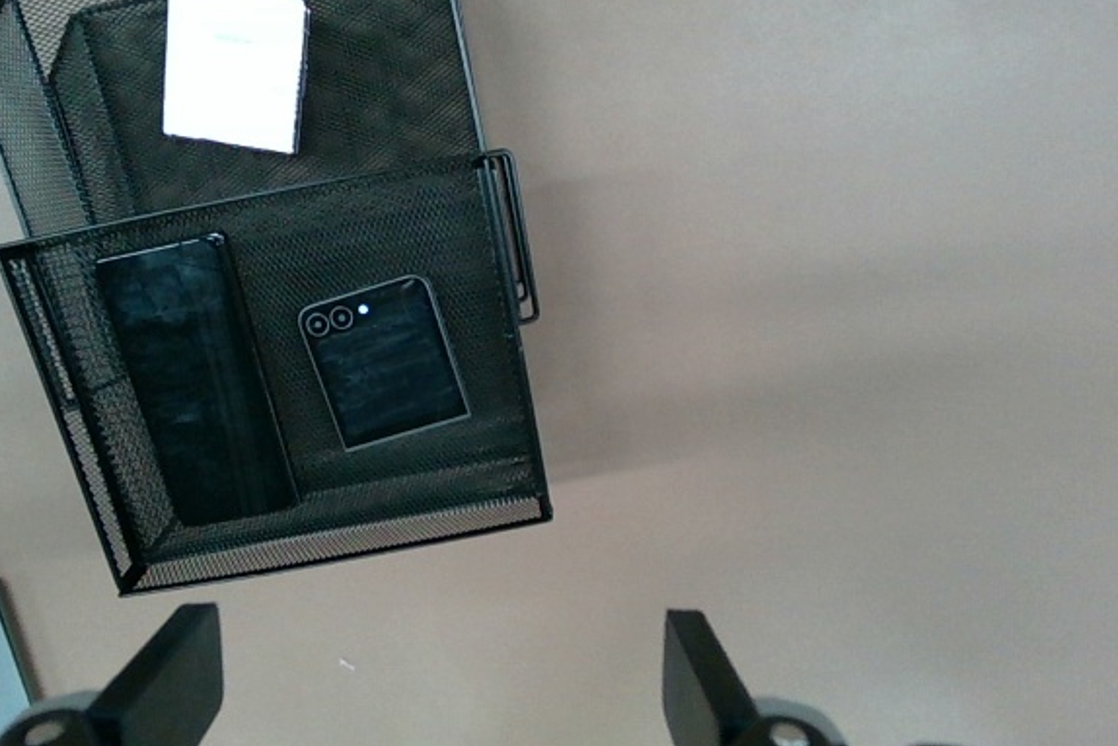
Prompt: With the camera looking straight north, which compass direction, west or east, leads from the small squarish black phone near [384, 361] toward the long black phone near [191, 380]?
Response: west

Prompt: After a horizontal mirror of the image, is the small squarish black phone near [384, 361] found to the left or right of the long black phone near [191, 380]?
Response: left

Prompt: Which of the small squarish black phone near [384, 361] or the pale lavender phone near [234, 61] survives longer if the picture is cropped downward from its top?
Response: the small squarish black phone

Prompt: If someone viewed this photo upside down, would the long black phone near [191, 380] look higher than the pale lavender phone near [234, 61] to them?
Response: yes

